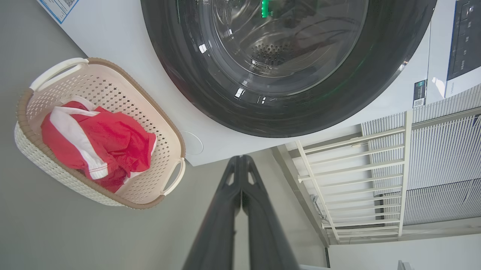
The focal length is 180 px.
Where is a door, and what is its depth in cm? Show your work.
Position in the image: (180, 56)
Edge pixels: (164, 69), (403, 69)
Span in pixels = 403 - 164 = 239 px
Real span: about 46.1 cm
Distance from the camera = focal length * real span / span in pixels = 180 * 46.1 / 239 = 34.7 cm
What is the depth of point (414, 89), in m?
0.38
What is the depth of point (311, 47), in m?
0.37
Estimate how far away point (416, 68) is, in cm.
35.2
